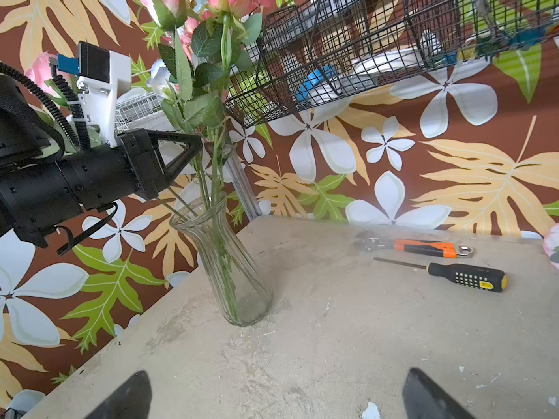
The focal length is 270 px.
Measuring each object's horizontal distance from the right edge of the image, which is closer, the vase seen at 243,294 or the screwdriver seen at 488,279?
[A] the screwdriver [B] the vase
A
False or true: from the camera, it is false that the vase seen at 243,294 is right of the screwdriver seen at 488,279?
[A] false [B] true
B
